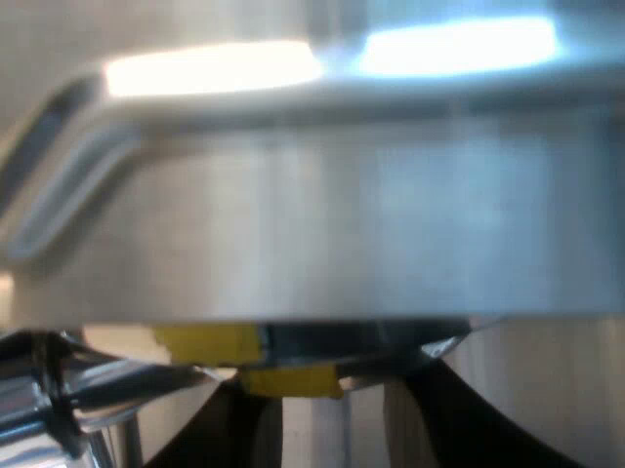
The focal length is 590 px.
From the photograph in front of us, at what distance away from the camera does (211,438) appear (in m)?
0.076

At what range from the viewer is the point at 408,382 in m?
0.089

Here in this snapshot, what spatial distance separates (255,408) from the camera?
0.088 metres

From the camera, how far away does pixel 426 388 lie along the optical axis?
86 millimetres

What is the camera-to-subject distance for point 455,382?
8.7cm

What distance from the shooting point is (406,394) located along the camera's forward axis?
0.089 meters

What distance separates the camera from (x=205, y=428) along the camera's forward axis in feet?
0.256
